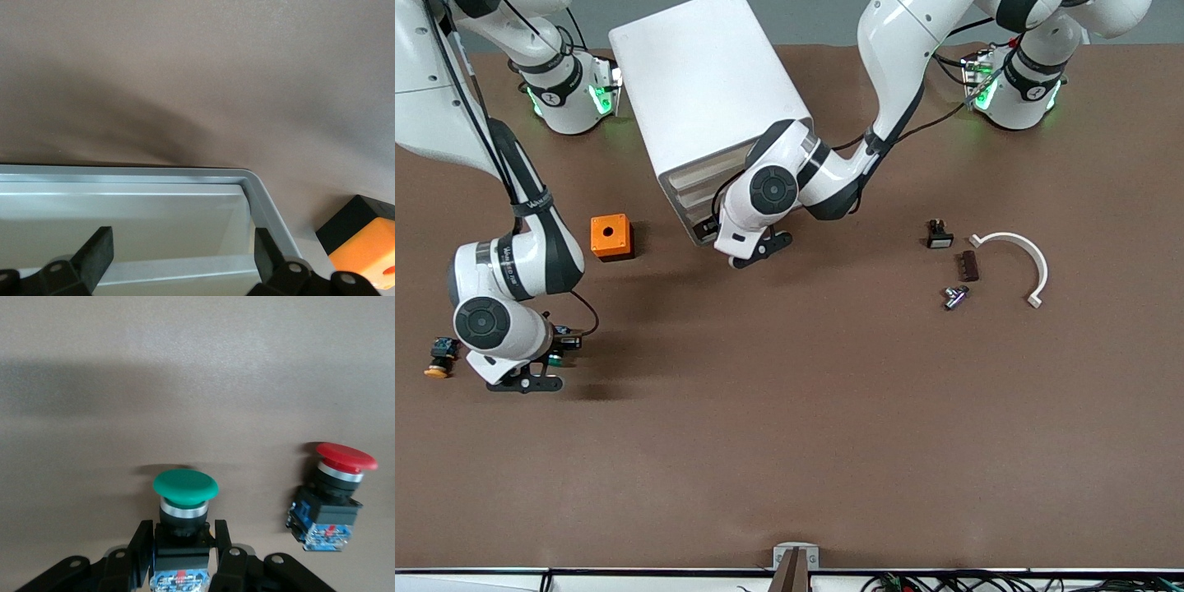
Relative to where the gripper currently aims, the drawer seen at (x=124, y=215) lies 5.1 centimetres to the left and 0.7 centimetres up.
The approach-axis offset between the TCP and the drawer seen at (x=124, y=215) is 3.0 centimetres.
